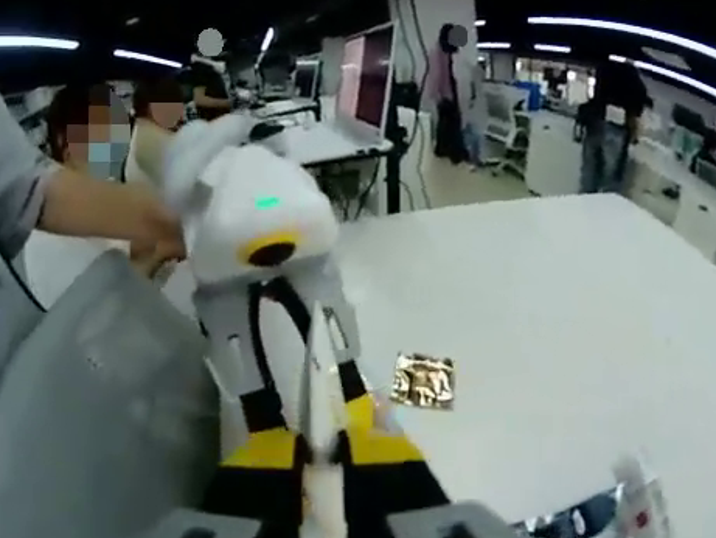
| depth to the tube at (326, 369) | 5 inches. |
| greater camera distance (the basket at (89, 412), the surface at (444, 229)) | The surface at (444, 229). |
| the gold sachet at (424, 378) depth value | 12 inches. |
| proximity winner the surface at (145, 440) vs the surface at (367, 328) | The surface at (145, 440). |
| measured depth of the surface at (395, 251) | 20 inches. |
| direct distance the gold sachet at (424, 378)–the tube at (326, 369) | 8 inches. |
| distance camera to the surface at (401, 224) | 24 inches. |
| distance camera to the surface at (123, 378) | 9 inches. |
